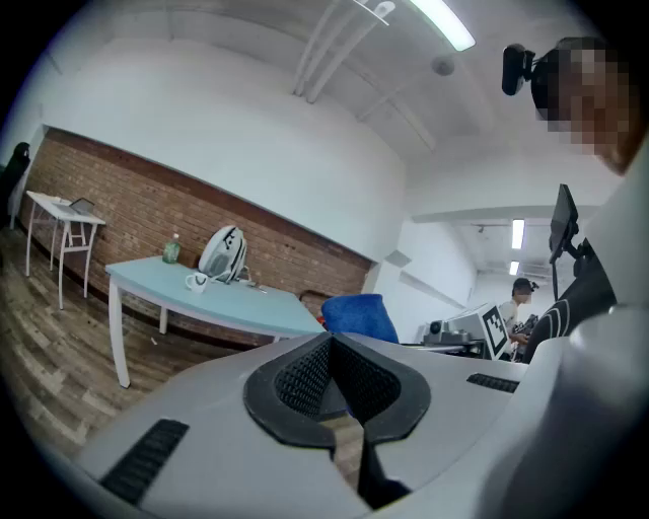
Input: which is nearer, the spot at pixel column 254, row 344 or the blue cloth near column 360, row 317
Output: The blue cloth near column 360, row 317 is closer to the camera.
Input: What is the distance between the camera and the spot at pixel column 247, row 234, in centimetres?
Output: Around 132.3 centimetres.
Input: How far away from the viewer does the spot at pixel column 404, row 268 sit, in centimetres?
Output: Somewhere near 216.0 centimetres.
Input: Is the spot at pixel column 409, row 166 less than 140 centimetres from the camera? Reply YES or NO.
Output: NO.
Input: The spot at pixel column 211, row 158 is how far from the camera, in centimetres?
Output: 97.5 centimetres or so.
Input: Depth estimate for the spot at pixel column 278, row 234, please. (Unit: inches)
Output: The spot at pixel column 278, row 234 sits about 57.3 inches away.
